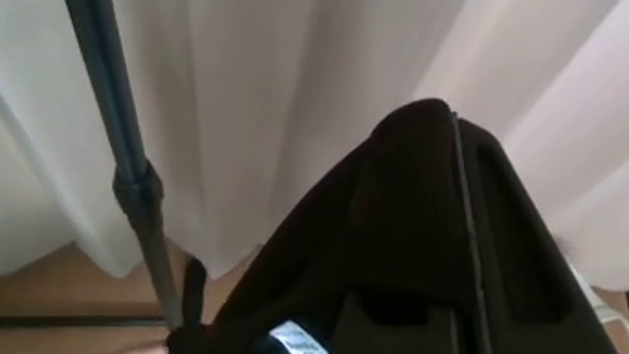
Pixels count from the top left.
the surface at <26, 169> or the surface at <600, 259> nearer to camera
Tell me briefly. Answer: That would be the surface at <26, 169>.
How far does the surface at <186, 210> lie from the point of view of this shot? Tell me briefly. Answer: The camera is 962 mm from the surface at <186, 210>.
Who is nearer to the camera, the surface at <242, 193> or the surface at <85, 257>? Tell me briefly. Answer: I'd say the surface at <242, 193>.
